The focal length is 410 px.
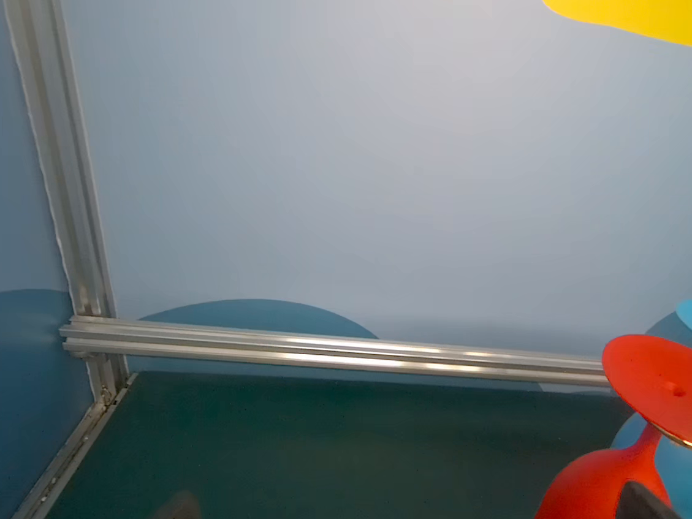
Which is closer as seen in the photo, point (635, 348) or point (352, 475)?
point (635, 348)

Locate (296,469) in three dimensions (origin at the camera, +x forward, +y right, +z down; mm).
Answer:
(484, -51, 226)

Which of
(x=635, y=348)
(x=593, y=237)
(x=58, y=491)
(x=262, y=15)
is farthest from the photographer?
(x=593, y=237)

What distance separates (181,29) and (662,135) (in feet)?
1.807

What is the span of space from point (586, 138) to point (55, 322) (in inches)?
25.47

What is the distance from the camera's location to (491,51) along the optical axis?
429 millimetres

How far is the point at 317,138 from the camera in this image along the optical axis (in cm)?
47.8

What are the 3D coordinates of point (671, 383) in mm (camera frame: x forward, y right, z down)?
(191, 170, 60)

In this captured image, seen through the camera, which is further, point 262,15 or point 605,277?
point 605,277

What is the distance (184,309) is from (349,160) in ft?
0.941

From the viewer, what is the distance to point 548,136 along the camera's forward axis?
46.3 cm

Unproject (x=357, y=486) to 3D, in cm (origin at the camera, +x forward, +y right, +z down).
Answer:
(46.8, 1.8, 24.2)

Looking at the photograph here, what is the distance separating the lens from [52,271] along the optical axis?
20.32 inches

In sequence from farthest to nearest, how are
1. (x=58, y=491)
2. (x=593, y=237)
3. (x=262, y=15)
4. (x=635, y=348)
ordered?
1. (x=593, y=237)
2. (x=58, y=491)
3. (x=262, y=15)
4. (x=635, y=348)

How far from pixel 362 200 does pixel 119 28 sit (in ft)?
0.936

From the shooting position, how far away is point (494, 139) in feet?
1.536

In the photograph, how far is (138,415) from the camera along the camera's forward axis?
540 millimetres

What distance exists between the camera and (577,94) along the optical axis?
0.442 meters

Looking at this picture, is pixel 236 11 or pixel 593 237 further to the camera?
pixel 593 237

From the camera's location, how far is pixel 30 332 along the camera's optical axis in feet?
1.613

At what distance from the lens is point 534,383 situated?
60.6 cm

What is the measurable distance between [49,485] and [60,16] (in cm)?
43.8

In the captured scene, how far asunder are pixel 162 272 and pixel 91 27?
252 mm
